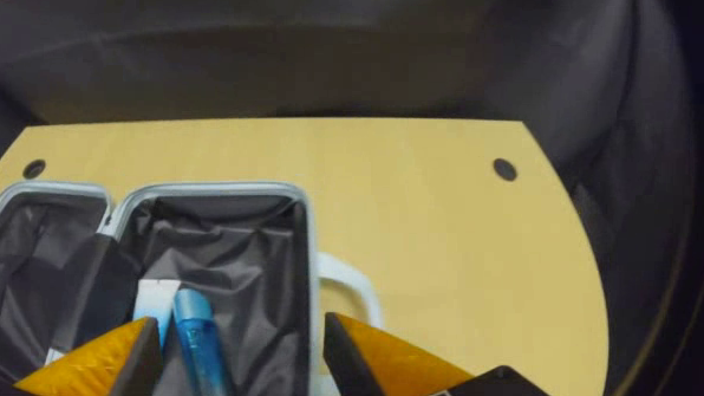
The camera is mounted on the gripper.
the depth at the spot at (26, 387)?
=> Maybe 67 mm.
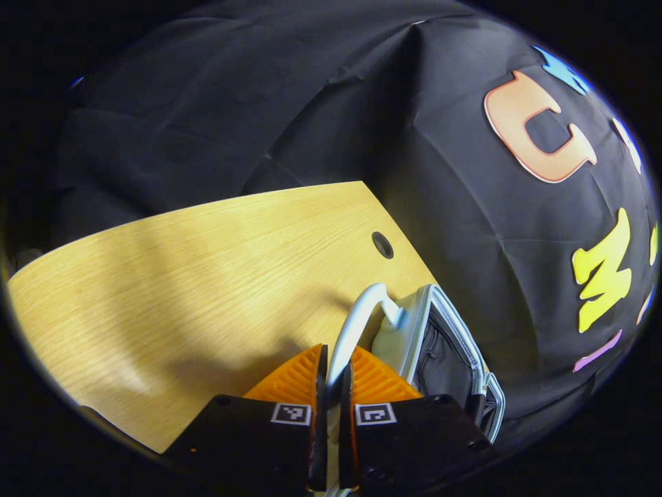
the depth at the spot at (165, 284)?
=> Maybe 103 mm.
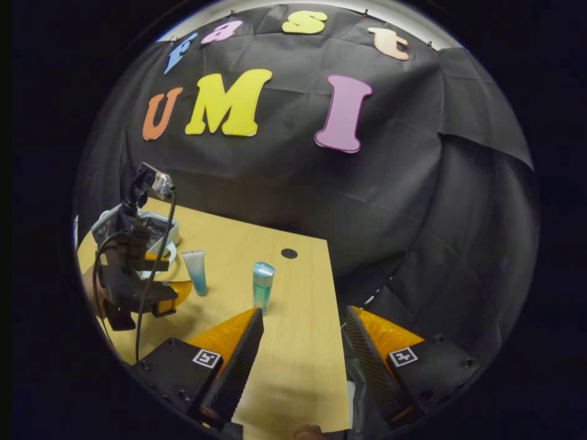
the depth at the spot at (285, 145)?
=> Maybe 660 mm.
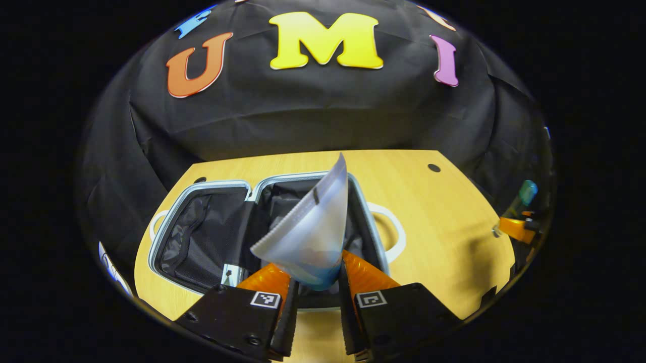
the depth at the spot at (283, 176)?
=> Maybe 348 mm.
